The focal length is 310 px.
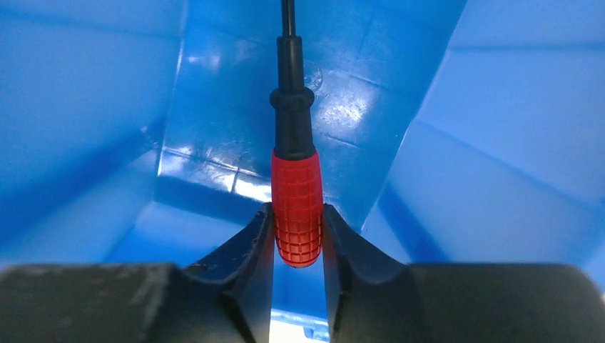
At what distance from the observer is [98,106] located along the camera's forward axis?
100mm

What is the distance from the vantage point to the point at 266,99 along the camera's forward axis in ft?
0.544

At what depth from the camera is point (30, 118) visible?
0.074m

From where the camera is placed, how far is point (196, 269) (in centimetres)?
7.5

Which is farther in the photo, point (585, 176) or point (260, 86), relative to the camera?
point (260, 86)

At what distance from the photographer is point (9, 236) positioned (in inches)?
3.06

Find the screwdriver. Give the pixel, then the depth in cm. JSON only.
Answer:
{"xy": [293, 139], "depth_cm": 12.0}

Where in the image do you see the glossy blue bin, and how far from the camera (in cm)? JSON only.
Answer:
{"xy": [499, 143], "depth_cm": 11.1}

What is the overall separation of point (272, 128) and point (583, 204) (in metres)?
0.133

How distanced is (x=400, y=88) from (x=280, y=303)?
5.15 inches

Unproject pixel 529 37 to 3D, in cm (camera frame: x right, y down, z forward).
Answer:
(8.1, -4.9, 11.0)

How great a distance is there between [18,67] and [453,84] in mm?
158

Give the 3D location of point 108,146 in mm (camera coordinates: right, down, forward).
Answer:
(-72, -10, 114)

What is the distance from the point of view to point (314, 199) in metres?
0.129

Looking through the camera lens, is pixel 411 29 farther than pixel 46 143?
Yes

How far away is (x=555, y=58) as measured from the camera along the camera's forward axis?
0.319ft

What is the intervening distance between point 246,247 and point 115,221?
0.274 ft

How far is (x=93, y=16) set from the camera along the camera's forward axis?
0.086 meters

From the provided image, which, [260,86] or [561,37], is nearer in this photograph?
[561,37]
